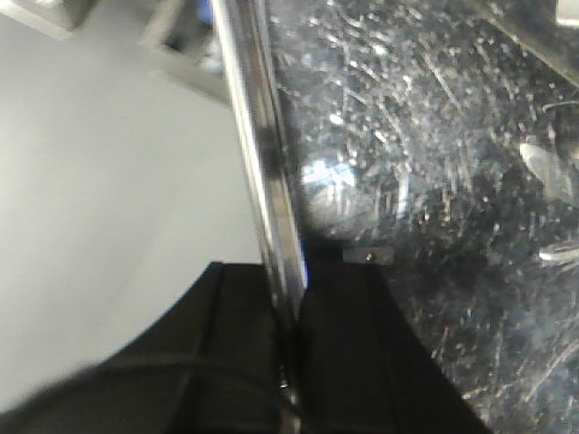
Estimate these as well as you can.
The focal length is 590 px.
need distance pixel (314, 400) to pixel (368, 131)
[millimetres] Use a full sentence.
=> A straight line from pixel (314, 400) to pixel (368, 131) would be 70 millimetres long.
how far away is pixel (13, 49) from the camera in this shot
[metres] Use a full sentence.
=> The estimated depth of pixel (13, 49) from the camera is 1.065 metres.
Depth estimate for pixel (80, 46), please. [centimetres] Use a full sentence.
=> Measured from the camera, pixel (80, 46) is 107.4 centimetres away.
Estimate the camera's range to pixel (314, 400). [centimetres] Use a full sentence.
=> Measured from the camera, pixel (314, 400) is 7.9 centimetres away.
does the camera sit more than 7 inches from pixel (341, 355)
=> No.
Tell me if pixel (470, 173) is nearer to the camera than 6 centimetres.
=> No.
